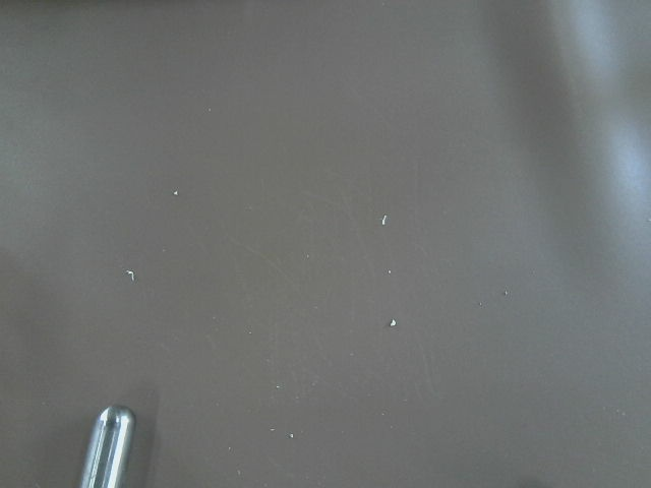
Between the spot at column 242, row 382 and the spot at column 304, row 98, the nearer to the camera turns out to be the spot at column 242, row 382.
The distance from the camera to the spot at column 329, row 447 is 30 cm.
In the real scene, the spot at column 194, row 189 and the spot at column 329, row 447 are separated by 19 cm, point to point.
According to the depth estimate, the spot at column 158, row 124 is 34 cm from the camera.
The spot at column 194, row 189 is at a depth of 33 cm.
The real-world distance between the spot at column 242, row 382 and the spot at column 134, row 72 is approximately 24 cm.
